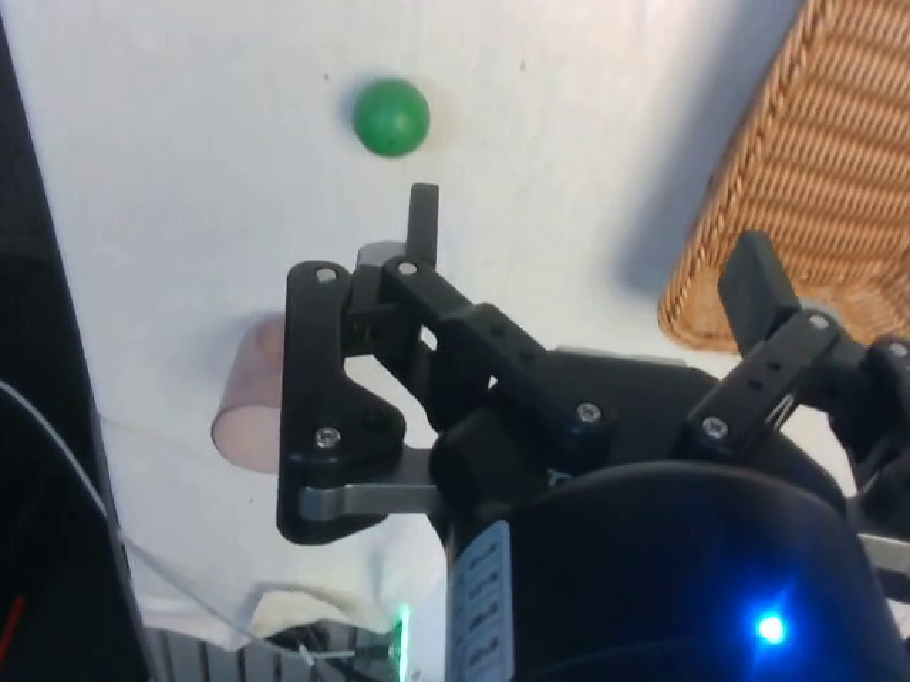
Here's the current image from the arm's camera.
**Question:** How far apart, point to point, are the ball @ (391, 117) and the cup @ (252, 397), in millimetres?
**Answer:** approx 199 millimetres

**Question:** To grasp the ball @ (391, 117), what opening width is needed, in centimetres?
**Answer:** The ball @ (391, 117): about 4.4 centimetres.

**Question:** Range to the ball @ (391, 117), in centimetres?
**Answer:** It's roughly 47.8 centimetres from the lens.

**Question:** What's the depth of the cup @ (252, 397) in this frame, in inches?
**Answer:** 21.8 inches or so.

